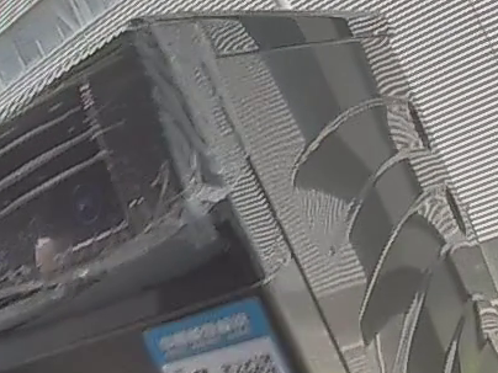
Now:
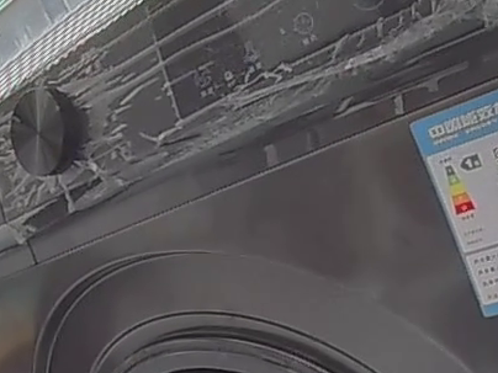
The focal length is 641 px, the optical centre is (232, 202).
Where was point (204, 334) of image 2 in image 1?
out of view
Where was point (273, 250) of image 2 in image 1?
out of view
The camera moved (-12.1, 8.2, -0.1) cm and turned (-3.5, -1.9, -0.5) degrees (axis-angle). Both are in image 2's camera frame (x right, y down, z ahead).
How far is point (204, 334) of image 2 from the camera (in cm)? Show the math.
Same point in image 1: out of view, so can't triangulate
Depth by eye ≈ 43.5 cm
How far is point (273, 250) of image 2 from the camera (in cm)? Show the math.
Same point in image 1: out of view, so can't triangulate
Depth by eye ≈ 37.3 cm
